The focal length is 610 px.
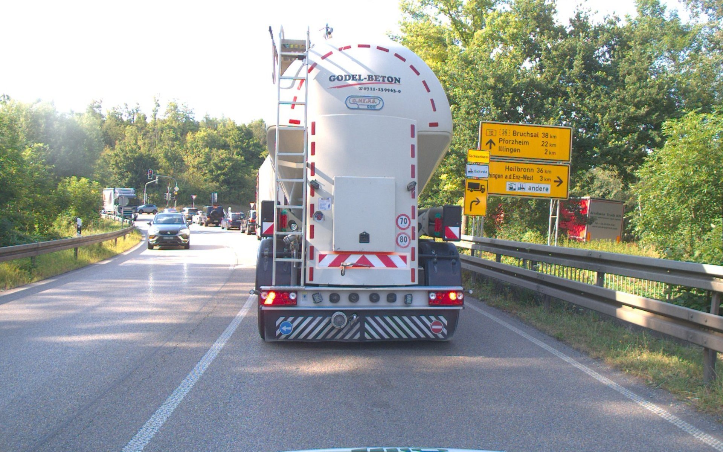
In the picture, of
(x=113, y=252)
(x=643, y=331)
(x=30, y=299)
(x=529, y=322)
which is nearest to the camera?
(x=643, y=331)

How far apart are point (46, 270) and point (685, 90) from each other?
80.3 ft

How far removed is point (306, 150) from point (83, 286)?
824 centimetres

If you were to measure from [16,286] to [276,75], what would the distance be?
905 cm

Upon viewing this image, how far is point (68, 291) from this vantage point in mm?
12485

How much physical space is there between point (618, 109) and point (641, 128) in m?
1.13

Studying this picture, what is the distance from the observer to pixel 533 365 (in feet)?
21.7

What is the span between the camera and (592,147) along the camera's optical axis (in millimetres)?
23639

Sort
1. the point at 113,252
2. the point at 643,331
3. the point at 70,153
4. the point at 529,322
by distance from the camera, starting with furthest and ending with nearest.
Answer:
the point at 70,153
the point at 113,252
the point at 529,322
the point at 643,331

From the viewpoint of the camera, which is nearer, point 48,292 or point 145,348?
point 145,348

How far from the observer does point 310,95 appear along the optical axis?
7422mm

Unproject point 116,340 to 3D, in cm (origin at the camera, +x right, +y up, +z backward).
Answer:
(-314, -141, -760)

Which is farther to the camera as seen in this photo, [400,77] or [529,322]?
[529,322]

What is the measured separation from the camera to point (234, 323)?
8760 mm

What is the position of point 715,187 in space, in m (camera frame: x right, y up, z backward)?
(8.42, 0.82, -14.71)

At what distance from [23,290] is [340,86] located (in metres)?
9.07

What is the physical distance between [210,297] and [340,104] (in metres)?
5.76

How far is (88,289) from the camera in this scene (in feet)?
42.3

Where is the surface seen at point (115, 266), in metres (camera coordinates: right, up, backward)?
(-7.71, -1.29, -18.59)

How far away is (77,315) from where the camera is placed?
940 cm

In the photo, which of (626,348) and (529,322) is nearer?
(626,348)

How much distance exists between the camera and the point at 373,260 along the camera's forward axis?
7121 millimetres

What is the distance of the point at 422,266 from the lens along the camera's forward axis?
8014mm
